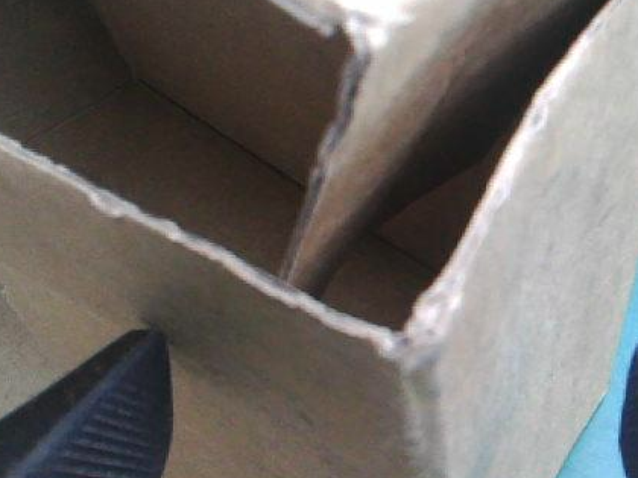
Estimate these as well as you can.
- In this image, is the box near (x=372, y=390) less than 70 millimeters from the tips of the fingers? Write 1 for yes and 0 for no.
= 1
